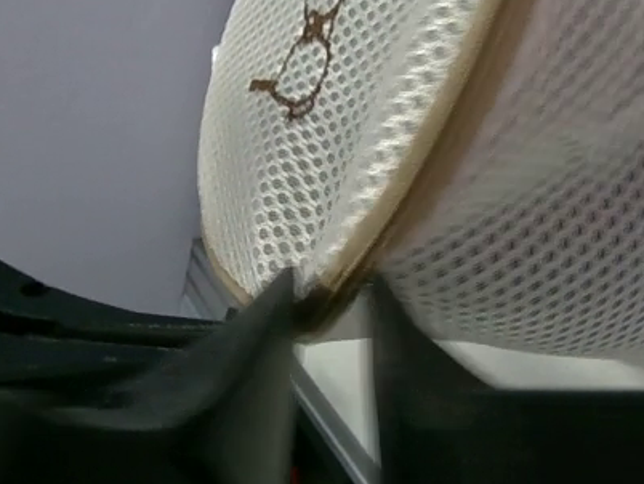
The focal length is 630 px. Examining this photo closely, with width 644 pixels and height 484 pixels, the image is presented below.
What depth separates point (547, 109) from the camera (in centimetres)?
12.7

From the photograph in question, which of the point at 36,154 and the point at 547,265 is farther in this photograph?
the point at 36,154

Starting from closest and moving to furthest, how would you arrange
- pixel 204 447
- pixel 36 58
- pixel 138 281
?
1. pixel 204 447
2. pixel 36 58
3. pixel 138 281

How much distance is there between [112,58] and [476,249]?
0.585m

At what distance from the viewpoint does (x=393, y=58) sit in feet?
0.442

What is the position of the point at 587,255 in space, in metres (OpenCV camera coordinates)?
(0.062, 0.003, 0.145)

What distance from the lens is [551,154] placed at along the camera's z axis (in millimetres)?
132

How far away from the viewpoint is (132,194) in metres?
0.702

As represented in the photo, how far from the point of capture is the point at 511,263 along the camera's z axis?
0.461 feet

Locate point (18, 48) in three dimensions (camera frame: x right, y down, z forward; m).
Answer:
(-0.285, -0.182, 0.594)

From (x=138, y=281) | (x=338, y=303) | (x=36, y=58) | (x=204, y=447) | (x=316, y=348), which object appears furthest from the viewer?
(x=138, y=281)

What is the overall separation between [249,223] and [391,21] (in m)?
0.067

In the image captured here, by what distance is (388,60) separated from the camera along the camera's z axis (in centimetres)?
13.7

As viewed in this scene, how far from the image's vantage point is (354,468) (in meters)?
0.452

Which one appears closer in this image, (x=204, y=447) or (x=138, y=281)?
(x=204, y=447)

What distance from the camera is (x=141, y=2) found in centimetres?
62.4

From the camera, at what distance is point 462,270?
0.138 meters

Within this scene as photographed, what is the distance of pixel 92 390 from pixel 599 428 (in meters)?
0.163

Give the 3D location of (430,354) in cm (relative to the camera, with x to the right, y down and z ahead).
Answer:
(1.6, 1.7, 9.3)

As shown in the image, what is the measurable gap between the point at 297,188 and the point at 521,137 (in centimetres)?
5.7

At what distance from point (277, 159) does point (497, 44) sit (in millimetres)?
70

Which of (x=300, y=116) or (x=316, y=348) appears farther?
(x=316, y=348)

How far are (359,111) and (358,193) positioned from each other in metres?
0.023
